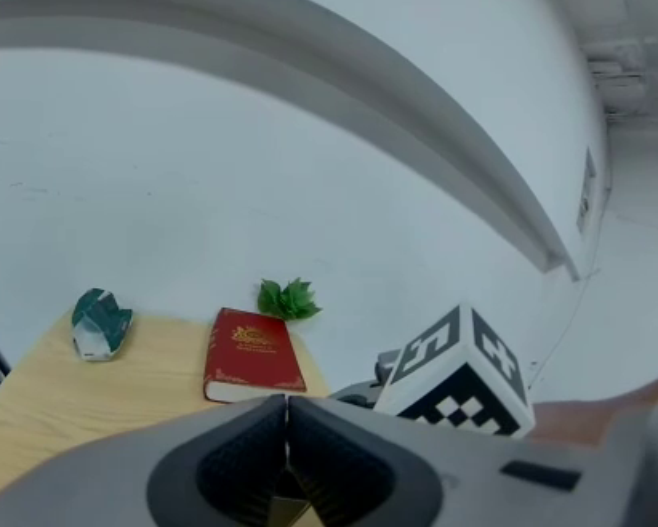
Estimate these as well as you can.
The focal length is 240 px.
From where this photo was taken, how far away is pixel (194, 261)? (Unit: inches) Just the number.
20.9

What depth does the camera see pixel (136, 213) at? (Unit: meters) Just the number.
0.444

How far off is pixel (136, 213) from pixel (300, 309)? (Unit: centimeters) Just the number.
48.4

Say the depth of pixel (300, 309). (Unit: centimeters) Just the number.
65.3

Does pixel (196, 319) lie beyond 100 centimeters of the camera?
no

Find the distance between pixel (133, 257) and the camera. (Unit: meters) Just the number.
0.462

